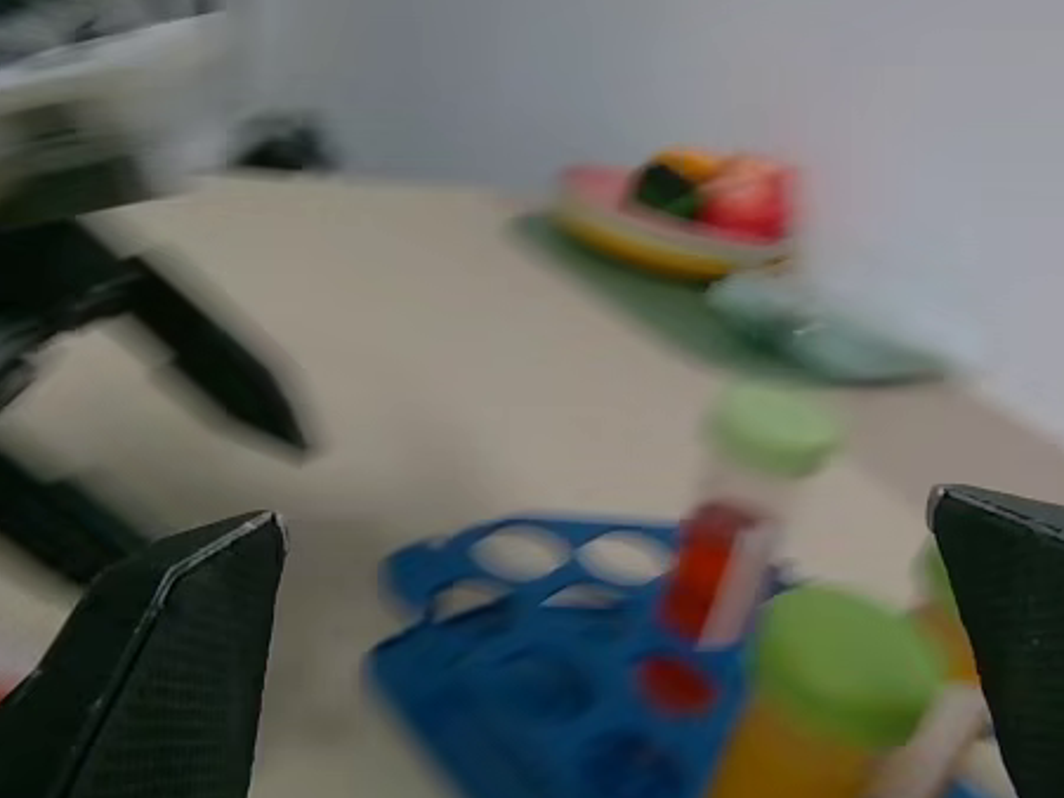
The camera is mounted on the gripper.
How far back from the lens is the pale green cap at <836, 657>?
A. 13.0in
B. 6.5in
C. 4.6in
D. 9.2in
B

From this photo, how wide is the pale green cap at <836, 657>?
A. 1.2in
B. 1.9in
A

